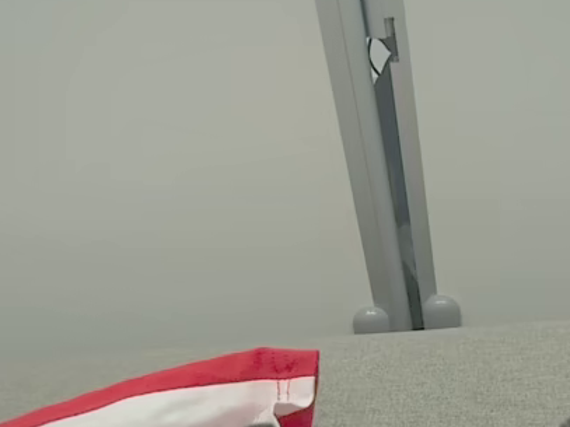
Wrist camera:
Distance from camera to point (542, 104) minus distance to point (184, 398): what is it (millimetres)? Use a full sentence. Point (542, 104) sits deeper in the scene than point (184, 398), by 388 mm.
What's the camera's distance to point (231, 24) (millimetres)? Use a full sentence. The camera sees point (231, 24) at a depth of 657 mm.
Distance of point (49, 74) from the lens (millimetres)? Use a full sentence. Point (49, 74) has a depth from the camera of 707 mm.
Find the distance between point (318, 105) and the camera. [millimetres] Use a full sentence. Measured from the camera, point (318, 105) is 663 mm away.
